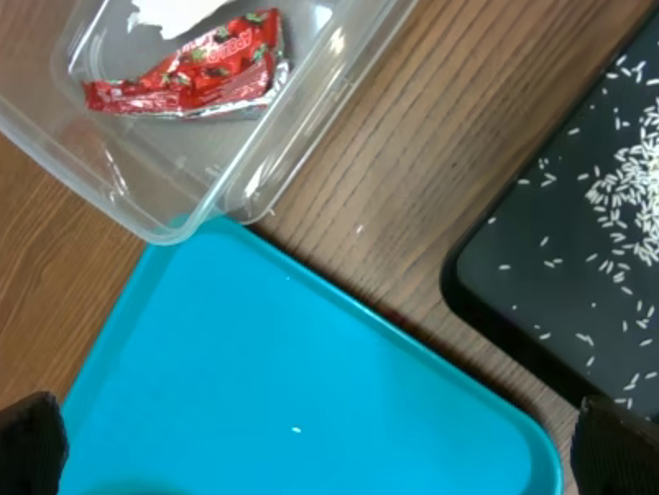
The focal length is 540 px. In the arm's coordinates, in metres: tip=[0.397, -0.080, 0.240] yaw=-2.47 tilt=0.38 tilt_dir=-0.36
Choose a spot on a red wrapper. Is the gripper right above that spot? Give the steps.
Red wrapper: at (224, 76)
Going straight down, the gripper lands at: (398, 243)
Error right in the picture ≈ -0.106 m
Error up in the picture ≈ 0.103 m
Picture right, in the arm's axes = (cos(yaw), sin(yaw)) = (cos(-2.47), sin(-2.47)) = (-0.783, -0.622)
Picture up, in the arm's axes = (-sin(yaw), cos(yaw)) = (0.622, -0.783)
Move = error right · picture right + error up · picture up = -0.106 · (-0.783, -0.622) + 0.103 · (0.622, -0.783) = (0.147, -0.015) m
Goal = tip + move = (0.397, -0.080) + (0.147, -0.015) = (0.544, -0.095) m
Length of the move = √(0.147² + (-0.015)²) = 0.148 m
Lined up (within 0.02 m)? 0.148 ≥ 0.02, so no
